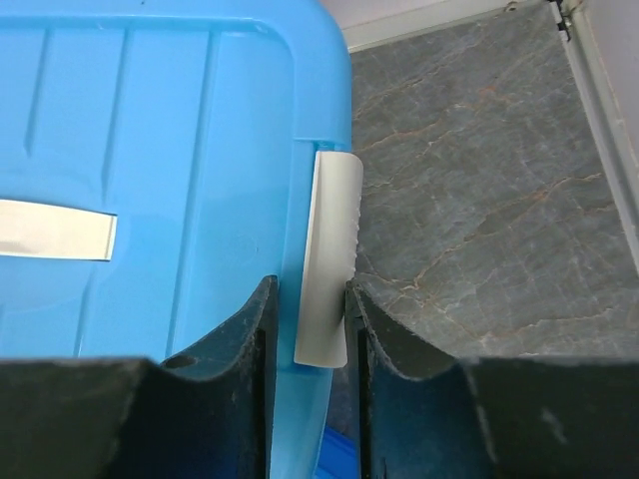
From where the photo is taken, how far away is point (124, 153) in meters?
0.17

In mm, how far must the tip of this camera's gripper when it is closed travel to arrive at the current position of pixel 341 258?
16

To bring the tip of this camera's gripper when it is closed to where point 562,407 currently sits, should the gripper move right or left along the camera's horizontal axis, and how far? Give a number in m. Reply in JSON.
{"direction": "right", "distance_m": 0.022}

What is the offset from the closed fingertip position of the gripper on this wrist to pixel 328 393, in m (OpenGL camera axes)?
(0.006, -0.042, -0.002)

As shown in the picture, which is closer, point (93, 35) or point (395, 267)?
point (93, 35)

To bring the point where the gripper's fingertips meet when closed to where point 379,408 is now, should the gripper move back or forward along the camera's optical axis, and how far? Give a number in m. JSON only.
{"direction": "back", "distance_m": 0.082}

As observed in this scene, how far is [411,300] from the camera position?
12.60 inches

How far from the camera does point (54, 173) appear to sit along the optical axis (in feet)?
0.59

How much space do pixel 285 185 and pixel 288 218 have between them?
0.01 meters

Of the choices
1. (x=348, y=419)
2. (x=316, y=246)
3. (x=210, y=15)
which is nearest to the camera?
(x=316, y=246)

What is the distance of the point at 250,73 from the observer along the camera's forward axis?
168mm

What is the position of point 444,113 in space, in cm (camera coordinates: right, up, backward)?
(11.0, 11.1, -33.7)

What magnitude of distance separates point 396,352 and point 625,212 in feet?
1.06

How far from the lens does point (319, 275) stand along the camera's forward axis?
0.15 meters

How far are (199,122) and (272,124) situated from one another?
3.3cm

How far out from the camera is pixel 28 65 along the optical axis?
18.6 centimetres

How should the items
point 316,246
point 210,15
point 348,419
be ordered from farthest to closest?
point 348,419, point 210,15, point 316,246

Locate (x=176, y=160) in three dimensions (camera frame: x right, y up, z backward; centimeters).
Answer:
(-6.2, 3.5, -17.0)

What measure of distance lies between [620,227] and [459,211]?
0.12m

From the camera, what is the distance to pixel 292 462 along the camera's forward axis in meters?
0.14

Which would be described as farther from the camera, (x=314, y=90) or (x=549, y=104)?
(x=549, y=104)

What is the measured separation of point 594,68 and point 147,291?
417mm

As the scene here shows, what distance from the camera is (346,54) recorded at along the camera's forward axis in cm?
16.7

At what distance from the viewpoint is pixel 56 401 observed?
0.03m

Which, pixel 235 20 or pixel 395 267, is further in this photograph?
pixel 395 267

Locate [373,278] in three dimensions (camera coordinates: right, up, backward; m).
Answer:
(0.047, -0.032, -0.327)
